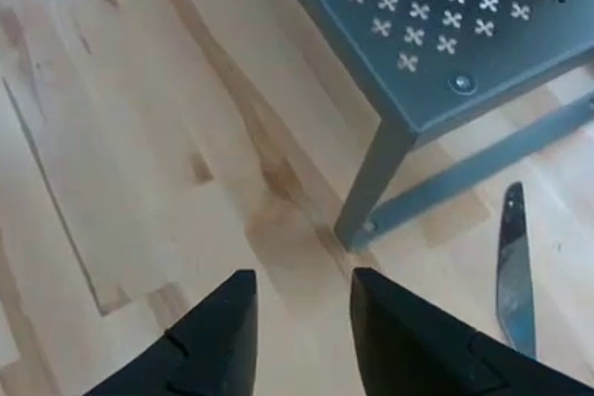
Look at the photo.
> How far should you strafe to line up with the thin silver knife seen at <514, 283>?
Options: 12.5 cm left | 12.5 cm right
12.5 cm right
> How far should I advance the hand so its fingertips are level with the thin silver knife seen at <514, 283>?
Options: 23.0 cm | 52.1 cm | 15.3 cm | 34.6 cm
15.3 cm
